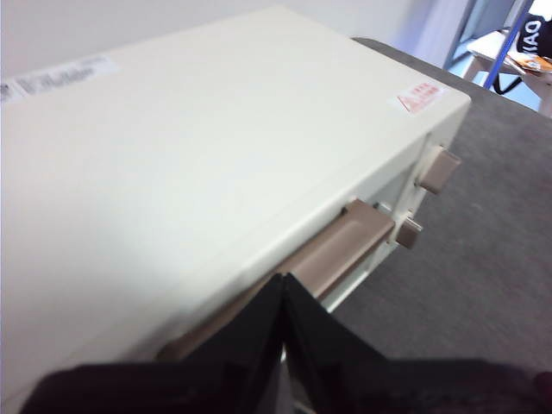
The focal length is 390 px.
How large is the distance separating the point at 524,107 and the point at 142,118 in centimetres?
72.9

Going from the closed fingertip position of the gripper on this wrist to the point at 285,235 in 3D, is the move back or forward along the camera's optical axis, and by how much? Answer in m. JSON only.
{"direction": "forward", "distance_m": 0.060}

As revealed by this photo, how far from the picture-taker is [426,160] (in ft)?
0.980

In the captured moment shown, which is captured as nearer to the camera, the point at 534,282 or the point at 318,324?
the point at 318,324

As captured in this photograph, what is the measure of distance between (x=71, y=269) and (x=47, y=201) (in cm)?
4.3

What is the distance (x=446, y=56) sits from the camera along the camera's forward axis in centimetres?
144.0

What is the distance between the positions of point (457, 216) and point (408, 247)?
16.9 cm

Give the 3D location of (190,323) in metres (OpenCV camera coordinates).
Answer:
(-0.037, 0.047, 0.157)

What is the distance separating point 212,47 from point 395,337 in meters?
0.305

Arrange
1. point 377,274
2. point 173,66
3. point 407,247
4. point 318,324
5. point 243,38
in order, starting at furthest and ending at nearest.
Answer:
point 377,274 → point 407,247 → point 243,38 → point 173,66 → point 318,324

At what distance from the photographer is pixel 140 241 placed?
0.170 meters

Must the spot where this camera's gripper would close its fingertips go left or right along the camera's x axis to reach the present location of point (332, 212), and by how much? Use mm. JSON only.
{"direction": "right", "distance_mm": 26}

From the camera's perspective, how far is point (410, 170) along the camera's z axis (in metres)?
0.290

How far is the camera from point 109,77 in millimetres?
260

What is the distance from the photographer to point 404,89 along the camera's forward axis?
28.8 centimetres

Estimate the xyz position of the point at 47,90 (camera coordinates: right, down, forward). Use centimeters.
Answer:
(-14.4, -7.2, 24.2)

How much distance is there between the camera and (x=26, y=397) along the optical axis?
0.407 ft

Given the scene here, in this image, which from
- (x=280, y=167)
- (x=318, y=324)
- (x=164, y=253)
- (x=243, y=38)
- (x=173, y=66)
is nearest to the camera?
(x=318, y=324)

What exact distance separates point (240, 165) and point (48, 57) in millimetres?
355

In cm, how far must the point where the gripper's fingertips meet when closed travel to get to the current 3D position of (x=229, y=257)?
5.3

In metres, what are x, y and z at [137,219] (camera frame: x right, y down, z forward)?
(-0.066, 0.005, 0.178)

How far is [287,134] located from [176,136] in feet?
0.213

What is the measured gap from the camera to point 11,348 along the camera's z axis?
13.4 centimetres

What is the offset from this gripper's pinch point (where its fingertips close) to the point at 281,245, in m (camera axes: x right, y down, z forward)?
(-0.001, -0.012, 0.059)

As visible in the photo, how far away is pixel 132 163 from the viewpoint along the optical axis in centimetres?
20.4

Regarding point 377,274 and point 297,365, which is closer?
point 297,365

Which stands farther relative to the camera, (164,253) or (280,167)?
(280,167)
